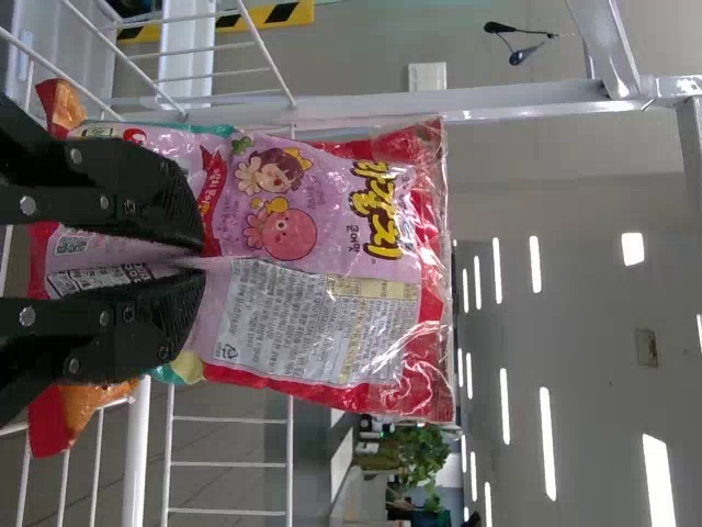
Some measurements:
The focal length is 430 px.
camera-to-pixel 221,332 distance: 201 mm.
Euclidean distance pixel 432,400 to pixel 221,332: 117 mm.
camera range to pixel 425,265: 229 mm.
